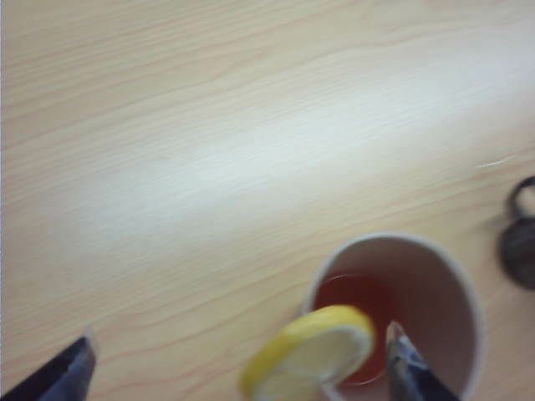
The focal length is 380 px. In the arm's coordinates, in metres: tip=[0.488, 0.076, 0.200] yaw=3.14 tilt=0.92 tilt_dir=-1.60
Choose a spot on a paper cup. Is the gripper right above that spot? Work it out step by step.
Paper cup: pixel (455, 305)
Where the gripper would land: (242, 356)
Offset right in the image ≈ 0.089 m
Offset up in the image ≈ 0.023 m
Image right, in the arm's axes = (cos(yaw), sin(yaw)) = (cos(3.14), sin(3.14)) = (-1.000, 0.002)
Image up, in the arm's axes = (-sin(yaw), cos(yaw)) = (-0.002, -1.000)
Move = offset right × image right + offset up × image up = 0.089 × (-1.000, 0.002) + 0.023 × (-0.002, -1.000) = (-0.089, -0.023) m
Goal = tip + move = (0.488, 0.076) + (-0.089, -0.023) = (0.399, 0.053) m
Length of the move = √((-0.089)² + (-0.023)²) = 0.092 m
Lined up (within 0.02 m)? 0.092 ≥ 0.02, so no
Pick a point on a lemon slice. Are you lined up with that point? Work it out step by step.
Lemon slice: pixel (309, 354)
Where the gripper would land: (242, 356)
Offset right in the image ≈ 0.023 m
Offset up in the image ≈ 0.001 m
Image right, in the arm's axes = (cos(yaw), sin(yaw)) = (cos(3.14), sin(3.14)) = (-1.000, 0.002)
Image up, in the arm's axes = (-sin(yaw), cos(yaw)) = (-0.002, -1.000)
Move = offset right × image right + offset up × image up = 0.023 × (-1.000, 0.002) + 0.001 × (-0.002, -1.000) = (-0.023, -0.001) m
Goal = tip + move = (0.488, 0.076) + (-0.023, -0.001) = (0.465, 0.075) m
Length of the move = √((-0.023)² + (-0.001)²) = 0.023 m
Lined up (within 0.02 m)? 0.023 ≥ 0.02, so no
